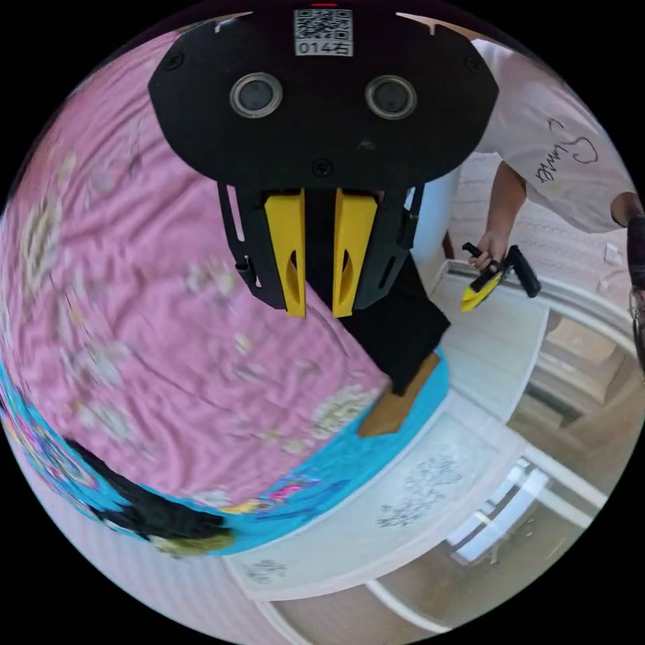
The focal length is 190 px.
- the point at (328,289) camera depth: 308 millimeters.
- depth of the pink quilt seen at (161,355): 216 millimeters.
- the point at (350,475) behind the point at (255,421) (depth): 307 millimeters.
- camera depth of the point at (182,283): 207 millimeters.
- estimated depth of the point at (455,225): 1105 millimeters.
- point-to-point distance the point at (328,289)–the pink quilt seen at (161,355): 288 millimeters.
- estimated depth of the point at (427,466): 638 millimeters.
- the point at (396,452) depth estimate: 735 millimeters.
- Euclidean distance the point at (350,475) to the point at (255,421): 613 millimeters.
